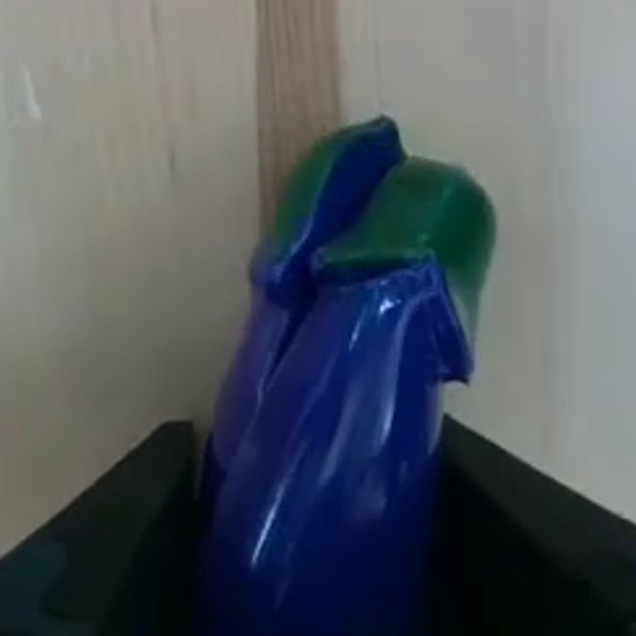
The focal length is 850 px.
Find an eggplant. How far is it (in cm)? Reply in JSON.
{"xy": [332, 457], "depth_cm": 8.6}
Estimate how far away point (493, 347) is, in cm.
11.9
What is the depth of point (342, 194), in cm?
10.2
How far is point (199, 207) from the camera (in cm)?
11.0
